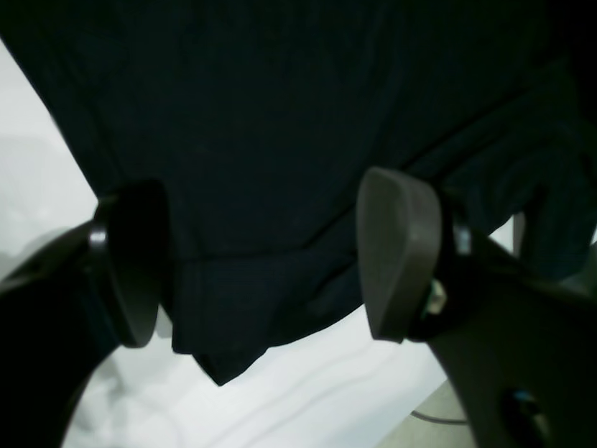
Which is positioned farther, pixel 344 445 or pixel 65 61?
pixel 344 445

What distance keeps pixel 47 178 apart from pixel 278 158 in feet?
0.54

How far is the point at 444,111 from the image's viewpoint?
1.313 ft

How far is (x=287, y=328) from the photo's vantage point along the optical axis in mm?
320

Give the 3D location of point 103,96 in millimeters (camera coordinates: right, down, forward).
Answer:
(-131, -86, 256)

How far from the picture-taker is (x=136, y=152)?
0.27m

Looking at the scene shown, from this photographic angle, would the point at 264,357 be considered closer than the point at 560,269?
Yes

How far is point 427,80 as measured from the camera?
38.9 cm

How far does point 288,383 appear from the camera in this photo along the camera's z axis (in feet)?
1.07

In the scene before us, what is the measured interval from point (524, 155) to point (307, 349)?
1.041ft

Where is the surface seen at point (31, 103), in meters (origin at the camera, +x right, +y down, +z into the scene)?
(-0.174, -0.078, 0.244)

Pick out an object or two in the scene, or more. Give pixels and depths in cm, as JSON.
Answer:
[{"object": "t-shirt", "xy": [307, 102], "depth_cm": 32.7}]

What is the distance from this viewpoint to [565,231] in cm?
47.9

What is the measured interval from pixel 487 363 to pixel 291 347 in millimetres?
271

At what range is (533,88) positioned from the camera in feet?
1.51

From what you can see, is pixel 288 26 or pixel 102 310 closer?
pixel 102 310

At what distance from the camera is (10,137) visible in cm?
23.8

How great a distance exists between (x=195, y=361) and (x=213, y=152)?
0.16 metres
